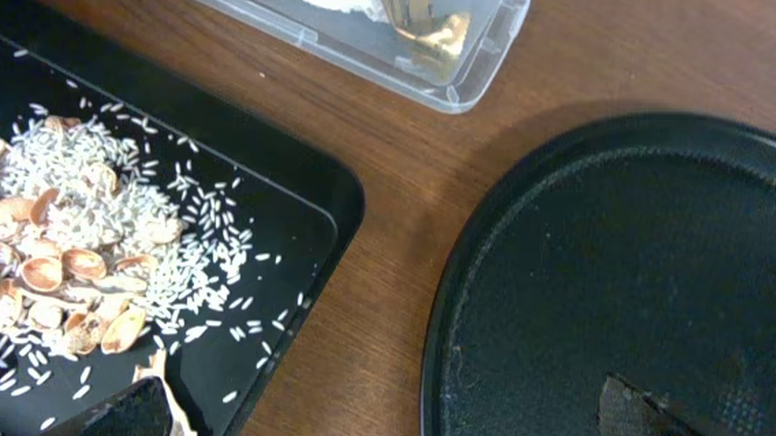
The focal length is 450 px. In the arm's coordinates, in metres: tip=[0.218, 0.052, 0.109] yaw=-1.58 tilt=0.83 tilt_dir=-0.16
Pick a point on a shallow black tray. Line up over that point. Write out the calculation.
Shallow black tray: pixel (297, 194)
Spot straight below the gripper: (341, 405)
Gap right in the picture ≈ -0.029 m
Gap up in the picture ≈ 0.106 m
Picture right, in the arm's axes = (cos(yaw), sin(yaw)) = (cos(-1.58), sin(-1.58)) = (-0.009, -1.000)
Picture up, in the arm's axes = (-sin(yaw), cos(yaw)) = (1.000, -0.009)
Move = gap right · picture right + gap up · picture up = -0.029 · (-0.009, -1.000) + 0.106 · (1.000, -0.009) = (0.106, 0.028) m
Target = tip + move = (0.218, 0.052) + (0.106, 0.028) = (0.324, 0.080) m
Length of the move = √(0.106² + 0.028²) = 0.110 m
Already lined up (within 0.02 m)? 0.110 ≥ 0.02, so no
